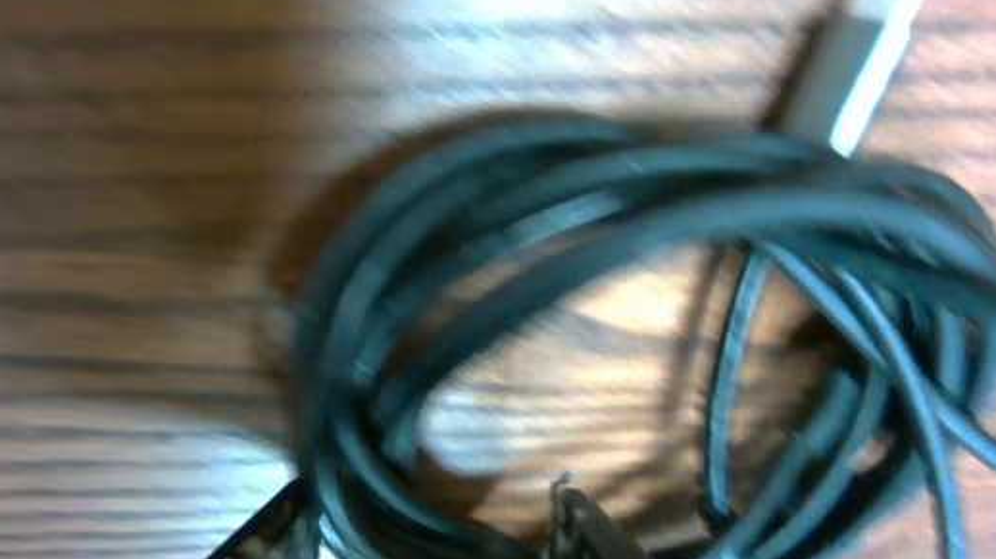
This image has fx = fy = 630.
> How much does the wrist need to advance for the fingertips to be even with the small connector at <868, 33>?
2.8 cm
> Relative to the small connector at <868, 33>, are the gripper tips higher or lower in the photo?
lower
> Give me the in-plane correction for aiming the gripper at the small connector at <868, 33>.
6.3 cm to the right, 6.7 cm up
